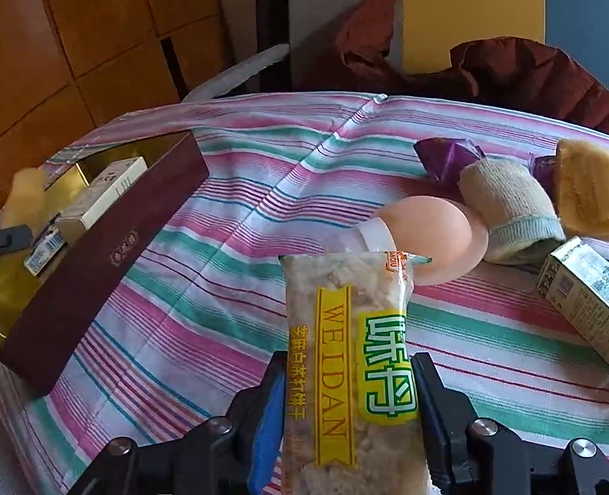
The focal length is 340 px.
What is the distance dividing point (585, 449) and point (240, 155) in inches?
13.94

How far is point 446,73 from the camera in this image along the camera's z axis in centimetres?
64.7

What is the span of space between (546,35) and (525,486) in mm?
939

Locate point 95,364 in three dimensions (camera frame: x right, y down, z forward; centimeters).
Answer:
(-14.7, 7.6, 19.5)

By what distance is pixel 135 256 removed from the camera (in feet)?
0.882

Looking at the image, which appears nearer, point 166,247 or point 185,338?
point 185,338

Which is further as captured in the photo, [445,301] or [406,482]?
[445,301]

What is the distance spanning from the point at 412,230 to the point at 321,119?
256 mm

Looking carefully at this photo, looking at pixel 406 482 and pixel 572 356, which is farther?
pixel 572 356

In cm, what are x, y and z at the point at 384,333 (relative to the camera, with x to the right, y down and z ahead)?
(2.4, 2.6, 10.0)

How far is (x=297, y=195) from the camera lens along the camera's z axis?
28.4 centimetres

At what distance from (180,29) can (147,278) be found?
1294mm

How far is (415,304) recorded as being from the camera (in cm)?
17.9

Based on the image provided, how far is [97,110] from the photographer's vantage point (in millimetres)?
934

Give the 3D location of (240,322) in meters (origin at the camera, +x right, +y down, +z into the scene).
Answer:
(-0.038, 0.043, 0.196)

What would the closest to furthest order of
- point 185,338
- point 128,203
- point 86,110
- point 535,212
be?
1. point 535,212
2. point 185,338
3. point 128,203
4. point 86,110

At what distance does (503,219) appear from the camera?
0.170 m

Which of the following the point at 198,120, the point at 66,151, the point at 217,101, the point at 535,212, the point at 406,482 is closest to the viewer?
the point at 406,482

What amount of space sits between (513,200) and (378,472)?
6.49 inches

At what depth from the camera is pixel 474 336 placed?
0.158 m

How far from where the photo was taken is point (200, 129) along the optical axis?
448 mm

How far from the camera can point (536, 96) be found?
41.2 cm

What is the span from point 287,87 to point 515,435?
116.6 centimetres
